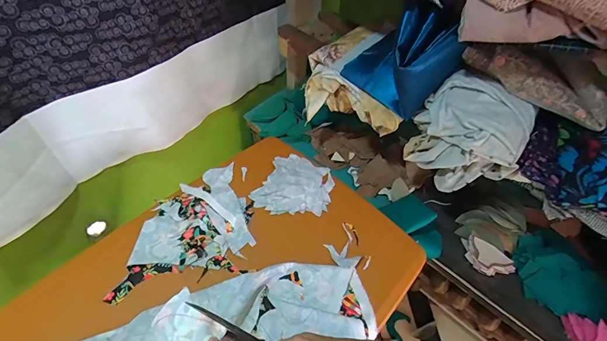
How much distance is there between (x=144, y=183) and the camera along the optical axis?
1019mm

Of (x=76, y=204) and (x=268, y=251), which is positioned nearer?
(x=268, y=251)

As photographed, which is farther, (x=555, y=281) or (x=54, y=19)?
(x=555, y=281)

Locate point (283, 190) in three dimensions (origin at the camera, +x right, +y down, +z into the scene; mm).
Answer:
(-43, 44, 758)

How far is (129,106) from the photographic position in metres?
0.840

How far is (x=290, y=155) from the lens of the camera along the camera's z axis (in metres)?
0.839

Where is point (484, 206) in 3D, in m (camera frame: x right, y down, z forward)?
(0.433, 0.086, 0.827)

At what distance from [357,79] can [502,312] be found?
0.589m

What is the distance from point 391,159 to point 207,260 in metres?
0.554

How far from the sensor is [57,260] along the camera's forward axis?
96.9cm

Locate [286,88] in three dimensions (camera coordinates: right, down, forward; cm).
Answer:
(-5.7, -27.3, 114.6)

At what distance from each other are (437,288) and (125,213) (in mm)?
924

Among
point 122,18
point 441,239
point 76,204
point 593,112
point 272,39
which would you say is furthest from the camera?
point 272,39

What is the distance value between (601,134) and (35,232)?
49.86 inches

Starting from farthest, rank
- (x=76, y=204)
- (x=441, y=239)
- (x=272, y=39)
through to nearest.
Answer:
(x=272, y=39) → (x=76, y=204) → (x=441, y=239)

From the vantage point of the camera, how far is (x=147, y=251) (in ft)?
2.163

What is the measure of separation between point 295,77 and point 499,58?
638mm

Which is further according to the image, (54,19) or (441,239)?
(441,239)

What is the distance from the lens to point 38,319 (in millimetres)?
650

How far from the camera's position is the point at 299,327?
568 millimetres

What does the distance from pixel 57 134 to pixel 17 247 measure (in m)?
0.377

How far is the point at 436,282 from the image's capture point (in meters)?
0.956

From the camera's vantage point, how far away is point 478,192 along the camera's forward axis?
33.58 inches
